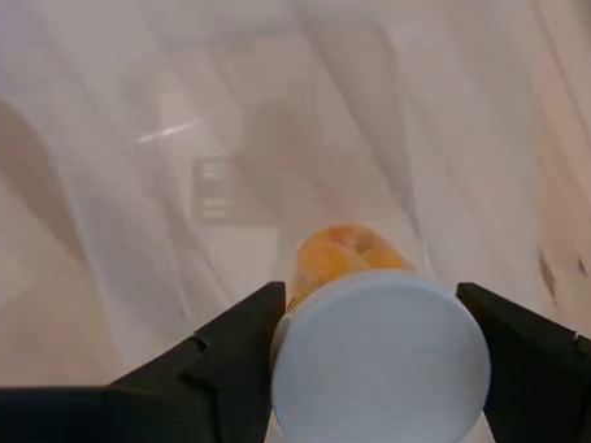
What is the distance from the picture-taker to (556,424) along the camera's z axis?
0.06 m

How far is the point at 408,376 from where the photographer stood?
0.08 m

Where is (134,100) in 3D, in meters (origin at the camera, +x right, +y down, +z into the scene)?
(-0.068, -0.051, 0.186)

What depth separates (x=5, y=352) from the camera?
0.685ft

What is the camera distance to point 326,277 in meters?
0.10

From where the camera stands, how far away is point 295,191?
19.6 cm

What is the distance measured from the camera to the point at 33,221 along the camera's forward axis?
0.20 meters

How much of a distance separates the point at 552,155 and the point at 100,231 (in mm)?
218

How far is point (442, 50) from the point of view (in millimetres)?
185

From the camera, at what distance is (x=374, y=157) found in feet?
0.64

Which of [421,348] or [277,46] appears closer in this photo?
[421,348]

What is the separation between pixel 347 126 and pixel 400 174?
0.03 meters

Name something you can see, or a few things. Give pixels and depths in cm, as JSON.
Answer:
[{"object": "white cap", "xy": [378, 360], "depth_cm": 8.2}]

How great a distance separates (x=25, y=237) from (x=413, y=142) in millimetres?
180

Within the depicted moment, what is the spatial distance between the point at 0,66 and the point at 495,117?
21.5cm

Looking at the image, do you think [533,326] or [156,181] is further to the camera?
[156,181]

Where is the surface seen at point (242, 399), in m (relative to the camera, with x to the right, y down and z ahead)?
(-0.009, 0.030, 0.071)

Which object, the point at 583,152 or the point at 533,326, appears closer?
the point at 533,326
